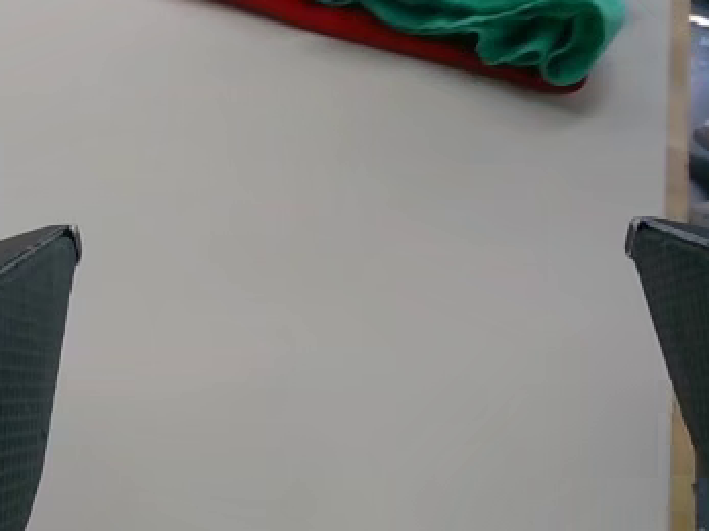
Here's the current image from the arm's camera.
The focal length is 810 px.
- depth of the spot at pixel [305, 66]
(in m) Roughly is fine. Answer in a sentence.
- The camera is 0.37 metres from the spot at pixel [305, 66].
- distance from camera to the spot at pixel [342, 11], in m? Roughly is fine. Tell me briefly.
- Close to 0.40 metres.
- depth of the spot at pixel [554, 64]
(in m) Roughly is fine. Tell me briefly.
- Estimated at 0.40 metres.
